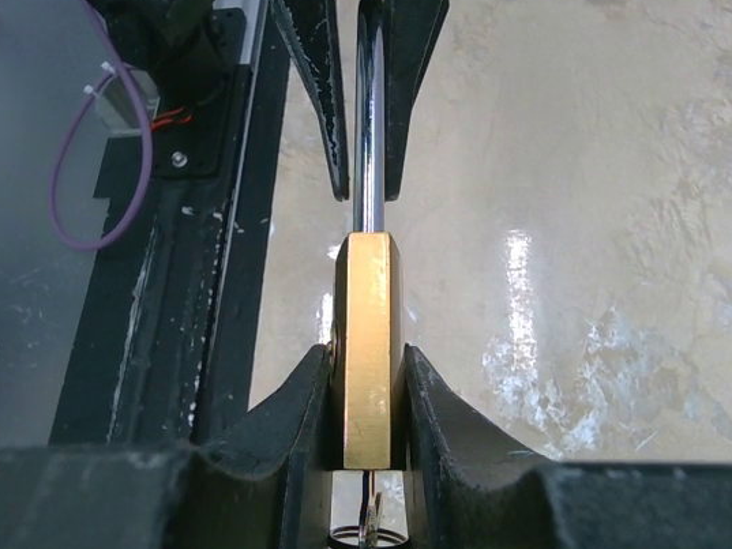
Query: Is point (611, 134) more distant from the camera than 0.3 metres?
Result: Yes.
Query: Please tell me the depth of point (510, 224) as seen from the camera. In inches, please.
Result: 16.7
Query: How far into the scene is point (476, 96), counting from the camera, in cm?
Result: 47.8
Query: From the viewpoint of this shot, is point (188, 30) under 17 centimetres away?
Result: No.
